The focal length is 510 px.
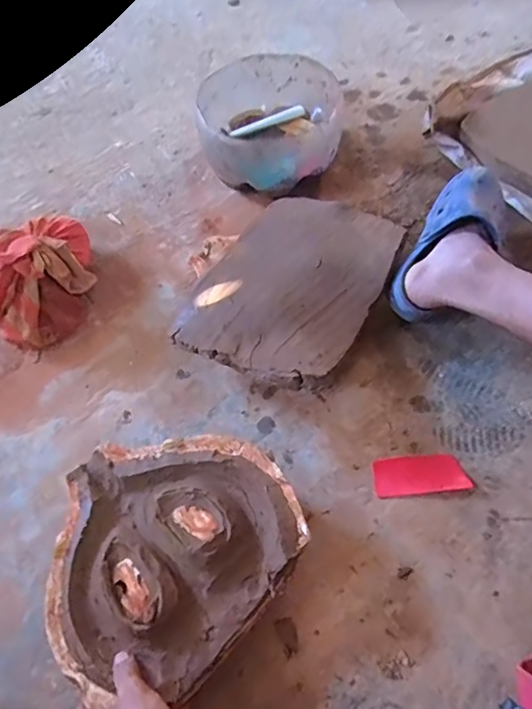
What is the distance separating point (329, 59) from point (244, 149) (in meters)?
0.425

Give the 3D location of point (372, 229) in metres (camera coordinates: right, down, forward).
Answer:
(0.149, -0.174, 0.712)

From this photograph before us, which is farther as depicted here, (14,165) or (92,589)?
(14,165)

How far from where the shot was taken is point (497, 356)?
67.9 cm

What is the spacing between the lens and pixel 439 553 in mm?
564

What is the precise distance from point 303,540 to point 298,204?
0.468m

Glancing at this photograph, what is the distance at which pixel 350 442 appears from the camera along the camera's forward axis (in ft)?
2.099

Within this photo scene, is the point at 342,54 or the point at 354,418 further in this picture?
the point at 342,54

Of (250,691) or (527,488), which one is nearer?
(250,691)

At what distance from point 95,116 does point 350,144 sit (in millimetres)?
506

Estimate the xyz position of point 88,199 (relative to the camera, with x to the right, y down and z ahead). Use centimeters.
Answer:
(-31.0, -27.1, 89.4)

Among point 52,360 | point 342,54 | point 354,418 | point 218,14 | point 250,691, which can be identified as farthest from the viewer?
point 218,14

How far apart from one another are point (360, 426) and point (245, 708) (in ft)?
1.070

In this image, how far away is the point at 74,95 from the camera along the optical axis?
1050 millimetres

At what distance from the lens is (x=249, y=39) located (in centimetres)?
110.9

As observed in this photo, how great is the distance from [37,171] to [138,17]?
545mm

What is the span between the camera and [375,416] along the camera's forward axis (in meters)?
0.651

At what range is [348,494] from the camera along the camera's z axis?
1.986ft

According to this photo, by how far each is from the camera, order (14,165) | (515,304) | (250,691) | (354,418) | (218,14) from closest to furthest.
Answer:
(250,691)
(515,304)
(354,418)
(14,165)
(218,14)

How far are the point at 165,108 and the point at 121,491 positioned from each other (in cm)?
77.2

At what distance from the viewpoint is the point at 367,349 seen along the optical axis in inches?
27.42

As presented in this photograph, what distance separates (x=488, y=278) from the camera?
1.975 ft

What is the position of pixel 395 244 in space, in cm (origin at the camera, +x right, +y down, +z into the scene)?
(17.7, -15.0, 69.5)
